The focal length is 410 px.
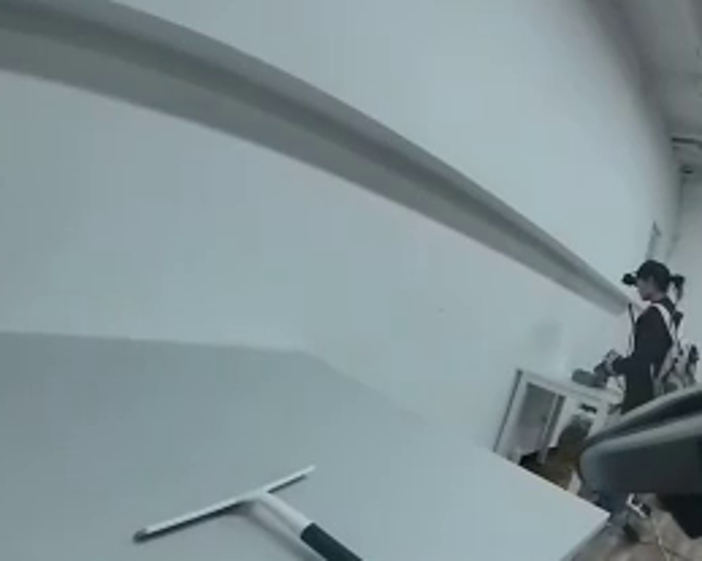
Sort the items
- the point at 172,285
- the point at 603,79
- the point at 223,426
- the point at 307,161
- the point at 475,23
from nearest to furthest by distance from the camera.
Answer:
the point at 223,426
the point at 172,285
the point at 307,161
the point at 475,23
the point at 603,79

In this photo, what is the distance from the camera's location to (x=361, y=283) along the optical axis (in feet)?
4.869

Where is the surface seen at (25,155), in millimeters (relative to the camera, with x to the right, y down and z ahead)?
(-731, -315, 823)

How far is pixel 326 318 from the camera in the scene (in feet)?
4.626

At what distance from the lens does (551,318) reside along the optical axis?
251.1cm

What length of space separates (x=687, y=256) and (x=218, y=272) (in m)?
4.955

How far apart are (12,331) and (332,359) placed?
0.984 metres

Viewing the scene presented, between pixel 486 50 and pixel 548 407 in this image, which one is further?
pixel 548 407

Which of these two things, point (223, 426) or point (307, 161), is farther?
point (307, 161)

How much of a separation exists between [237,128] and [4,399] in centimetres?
87.1

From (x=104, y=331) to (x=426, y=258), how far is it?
118.6 centimetres

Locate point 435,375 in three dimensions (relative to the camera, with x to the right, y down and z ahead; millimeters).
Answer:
(391, 435, 1838)

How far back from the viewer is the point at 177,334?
3.611 ft

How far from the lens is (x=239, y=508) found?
1.318ft

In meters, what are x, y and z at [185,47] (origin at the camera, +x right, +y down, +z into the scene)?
(-0.400, -0.580, 0.954)

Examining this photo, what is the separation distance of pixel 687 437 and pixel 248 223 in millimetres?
1166

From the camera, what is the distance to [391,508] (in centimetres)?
46.4

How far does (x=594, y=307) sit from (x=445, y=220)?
6.697 ft

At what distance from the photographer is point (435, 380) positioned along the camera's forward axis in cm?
184.4

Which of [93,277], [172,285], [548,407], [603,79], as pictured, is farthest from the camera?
[548,407]

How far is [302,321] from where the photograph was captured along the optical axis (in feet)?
4.434

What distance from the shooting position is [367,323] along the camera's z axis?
1.529 metres

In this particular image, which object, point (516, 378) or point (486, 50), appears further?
point (516, 378)
